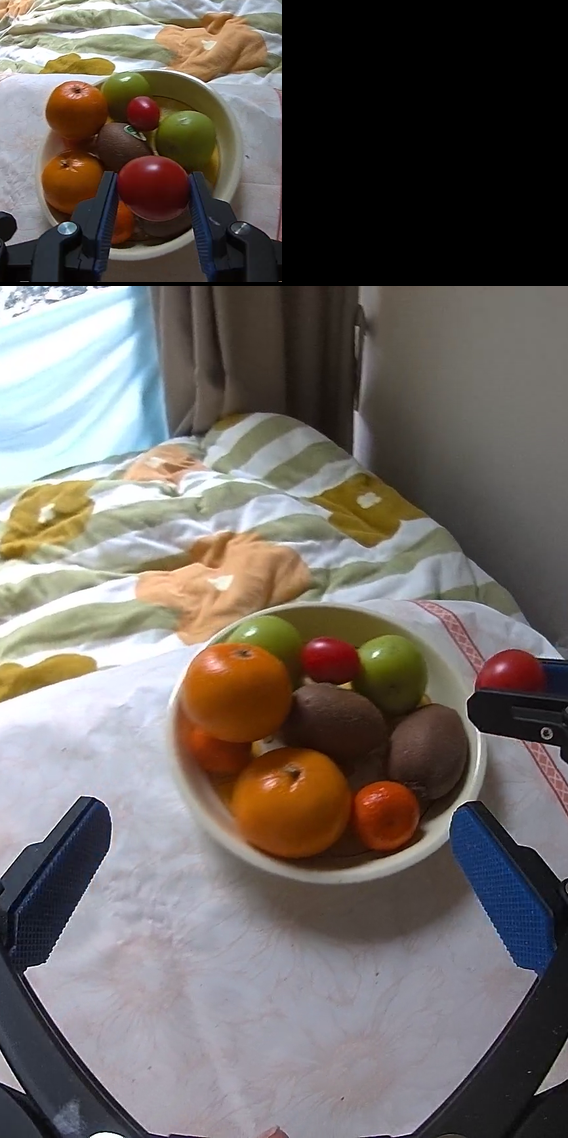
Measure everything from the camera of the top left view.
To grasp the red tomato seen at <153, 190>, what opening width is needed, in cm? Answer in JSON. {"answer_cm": 3.1}
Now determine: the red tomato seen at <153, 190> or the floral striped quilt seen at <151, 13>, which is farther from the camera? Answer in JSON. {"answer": "floral striped quilt"}
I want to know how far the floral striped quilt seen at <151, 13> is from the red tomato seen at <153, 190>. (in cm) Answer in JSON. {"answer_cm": 70.3}
